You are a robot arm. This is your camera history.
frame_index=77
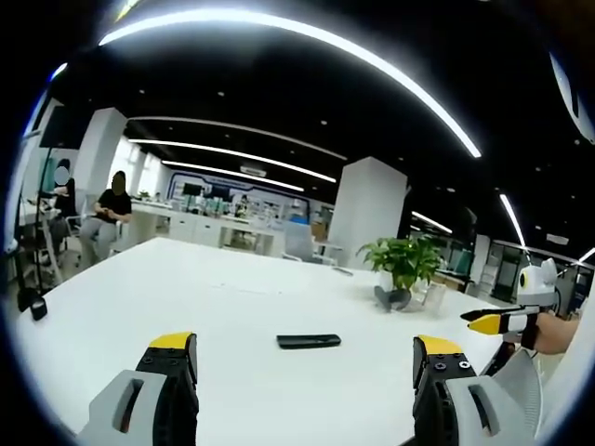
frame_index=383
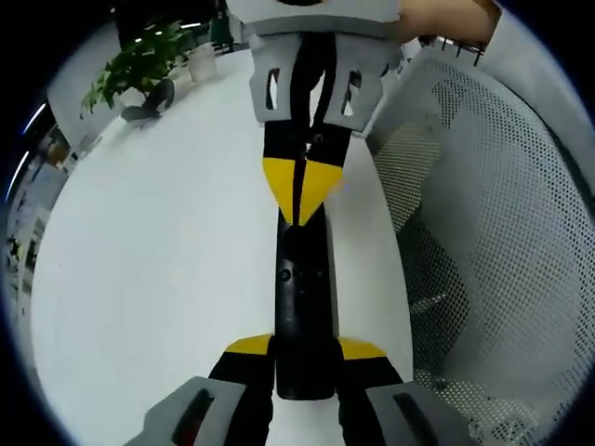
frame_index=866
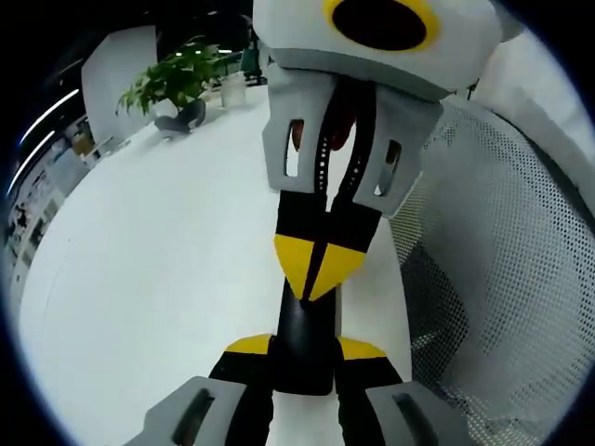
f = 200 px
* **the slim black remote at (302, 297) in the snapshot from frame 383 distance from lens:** 0.4 ft.
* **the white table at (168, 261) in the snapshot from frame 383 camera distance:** 0.5 ft.
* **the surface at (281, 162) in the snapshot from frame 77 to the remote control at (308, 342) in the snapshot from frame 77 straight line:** 14.5 ft.
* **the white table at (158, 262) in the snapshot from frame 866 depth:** 0.5 ft.
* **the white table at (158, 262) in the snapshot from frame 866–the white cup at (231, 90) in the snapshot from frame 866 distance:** 2.0 ft.
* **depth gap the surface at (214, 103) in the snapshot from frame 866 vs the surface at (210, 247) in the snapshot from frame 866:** 1.6 ft.
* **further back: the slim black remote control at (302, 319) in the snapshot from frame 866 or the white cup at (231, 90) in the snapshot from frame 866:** The white cup.
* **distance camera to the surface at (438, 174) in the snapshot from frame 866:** 0.7 ft.
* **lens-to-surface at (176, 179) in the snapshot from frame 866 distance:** 0.9 ft.
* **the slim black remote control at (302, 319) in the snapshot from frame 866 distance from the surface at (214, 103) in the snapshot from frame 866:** 3.1 ft.
